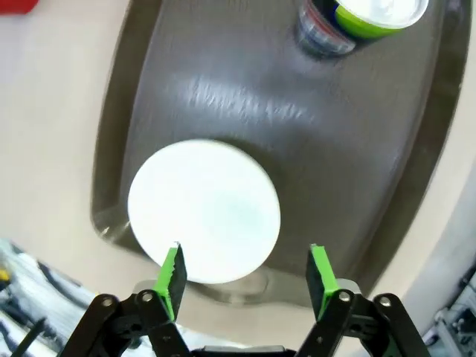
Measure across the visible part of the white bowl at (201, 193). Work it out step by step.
True size ≈ 11.1 cm
Opposite edges: (136, 174), (274, 245)
Size in the image = √((274 − 136)² + (245 − 174)²) = 155 px
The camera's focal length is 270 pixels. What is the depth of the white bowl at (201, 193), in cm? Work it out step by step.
Depth = focal length × true size / size in the image = 270 × 11.1 / 155 = 19.3 cm
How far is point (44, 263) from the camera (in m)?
0.31
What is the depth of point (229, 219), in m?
0.19
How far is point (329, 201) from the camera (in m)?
0.23
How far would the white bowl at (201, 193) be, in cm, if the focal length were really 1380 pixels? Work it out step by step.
Depth = focal length × true size / size in the image = 1380 × 11.1 / 155 = 98.8 cm
